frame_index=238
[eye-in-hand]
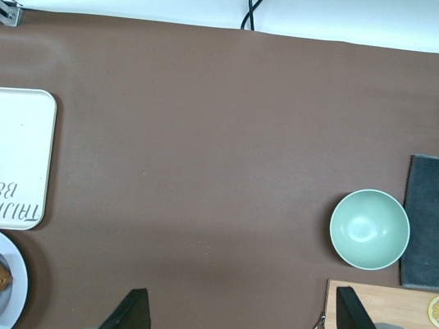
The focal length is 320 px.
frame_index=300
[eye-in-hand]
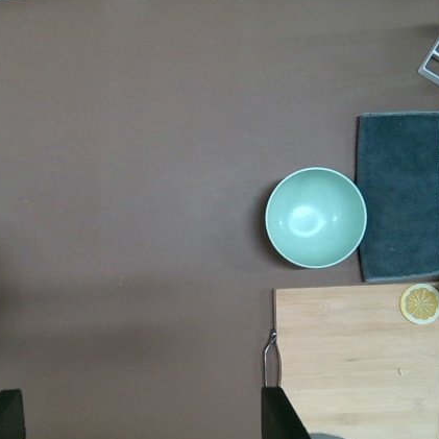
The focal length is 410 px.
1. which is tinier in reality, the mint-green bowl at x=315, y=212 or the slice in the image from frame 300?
The slice.
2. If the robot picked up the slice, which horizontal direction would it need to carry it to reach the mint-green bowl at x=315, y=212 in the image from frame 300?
Left.
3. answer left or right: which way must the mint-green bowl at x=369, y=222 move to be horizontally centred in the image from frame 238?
Left.
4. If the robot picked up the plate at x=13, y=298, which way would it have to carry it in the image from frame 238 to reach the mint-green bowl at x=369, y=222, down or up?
Up.
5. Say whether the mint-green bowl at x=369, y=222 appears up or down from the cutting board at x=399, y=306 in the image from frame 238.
Up.
